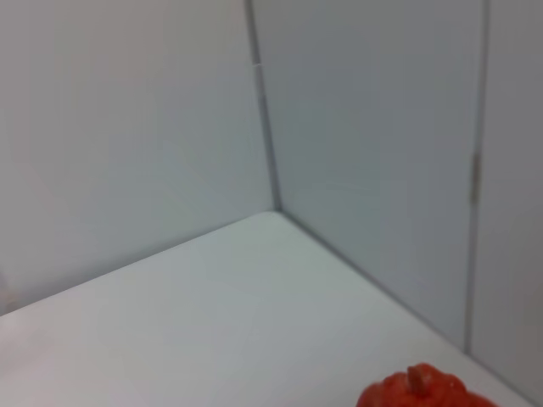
Weighing the spot at (x=173, y=38) against the spot at (x=347, y=337) for camera distance, the nearer is the spot at (x=347, y=337).
Looking at the spot at (x=258, y=249) and the spot at (x=248, y=324), the one further back is the spot at (x=258, y=249).
Between the spot at (x=37, y=19) and the spot at (x=314, y=368), the object deeper in the scene is the spot at (x=37, y=19).
The z-distance from the camera to the spot at (x=440, y=321) is 51.7 cm.
